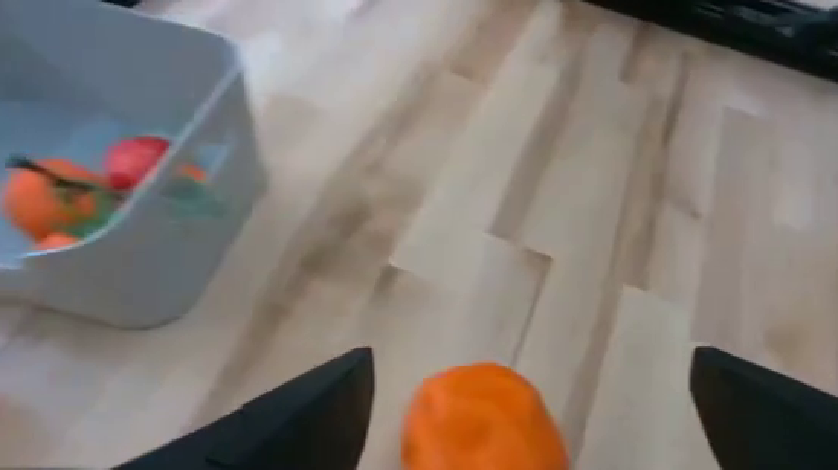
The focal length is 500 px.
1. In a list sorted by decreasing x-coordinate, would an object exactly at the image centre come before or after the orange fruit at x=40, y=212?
Before.
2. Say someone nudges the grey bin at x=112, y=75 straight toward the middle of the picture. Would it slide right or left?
Right.
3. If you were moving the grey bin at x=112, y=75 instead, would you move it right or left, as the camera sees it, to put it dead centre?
Right.
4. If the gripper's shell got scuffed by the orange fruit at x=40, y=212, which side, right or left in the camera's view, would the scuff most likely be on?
Left.
